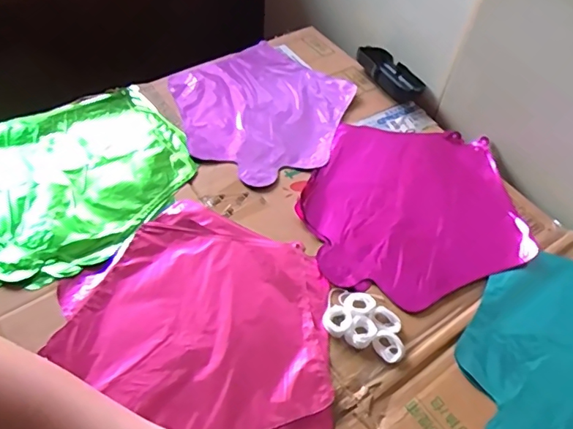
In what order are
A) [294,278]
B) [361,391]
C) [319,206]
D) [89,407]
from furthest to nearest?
[319,206] → [294,278] → [361,391] → [89,407]

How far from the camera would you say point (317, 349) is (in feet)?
1.50

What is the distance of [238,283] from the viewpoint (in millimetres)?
488

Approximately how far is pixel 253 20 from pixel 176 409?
103.4cm

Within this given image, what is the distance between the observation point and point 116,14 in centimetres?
102.7

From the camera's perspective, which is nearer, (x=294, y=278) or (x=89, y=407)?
(x=89, y=407)

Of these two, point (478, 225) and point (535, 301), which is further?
point (478, 225)

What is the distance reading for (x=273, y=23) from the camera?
3.510ft

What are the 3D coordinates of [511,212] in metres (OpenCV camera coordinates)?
(0.255, -0.002, 0.581)

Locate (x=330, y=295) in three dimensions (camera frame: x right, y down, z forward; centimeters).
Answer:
(4.3, 7.9, 49.3)

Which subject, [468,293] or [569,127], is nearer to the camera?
[468,293]

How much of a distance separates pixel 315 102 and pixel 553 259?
1.123 ft

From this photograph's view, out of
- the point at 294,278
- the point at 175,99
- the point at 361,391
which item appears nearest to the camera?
the point at 361,391

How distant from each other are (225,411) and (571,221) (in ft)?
1.56

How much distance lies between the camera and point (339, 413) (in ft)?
1.40

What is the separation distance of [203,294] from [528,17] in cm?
46.6

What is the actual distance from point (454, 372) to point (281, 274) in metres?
0.18

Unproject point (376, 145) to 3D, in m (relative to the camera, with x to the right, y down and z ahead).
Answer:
(0.112, -0.086, 0.632)

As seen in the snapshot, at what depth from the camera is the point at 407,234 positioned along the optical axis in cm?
54.8

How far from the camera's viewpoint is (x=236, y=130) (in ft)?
2.09

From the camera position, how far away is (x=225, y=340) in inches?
17.93

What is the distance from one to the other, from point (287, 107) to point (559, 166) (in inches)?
13.50

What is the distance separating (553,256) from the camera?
0.55 metres
